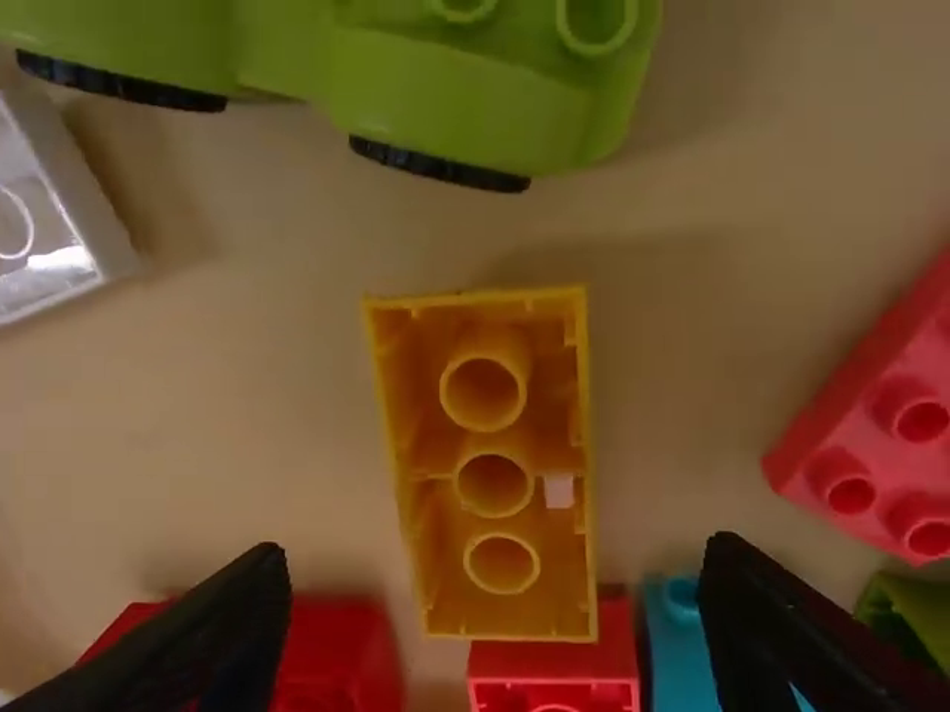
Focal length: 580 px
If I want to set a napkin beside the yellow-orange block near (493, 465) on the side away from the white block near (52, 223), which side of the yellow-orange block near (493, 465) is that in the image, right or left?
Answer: Right.
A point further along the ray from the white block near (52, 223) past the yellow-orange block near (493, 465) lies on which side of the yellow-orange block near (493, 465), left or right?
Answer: Right.
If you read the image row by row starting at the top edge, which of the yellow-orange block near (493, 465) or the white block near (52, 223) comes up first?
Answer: The white block.
